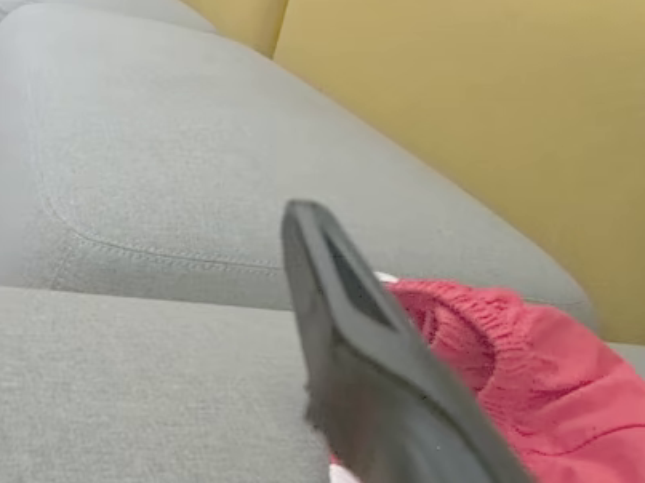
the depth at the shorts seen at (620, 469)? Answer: It's roughly 29.3 centimetres from the lens.
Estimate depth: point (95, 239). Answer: I'd estimate 60.3 centimetres.
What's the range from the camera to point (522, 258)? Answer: Close to 83.8 centimetres.
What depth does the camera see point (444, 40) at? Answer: Close to 118.8 centimetres.
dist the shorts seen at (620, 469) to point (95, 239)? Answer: Somewhere around 41.9 centimetres.
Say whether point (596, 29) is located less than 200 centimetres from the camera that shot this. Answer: Yep.
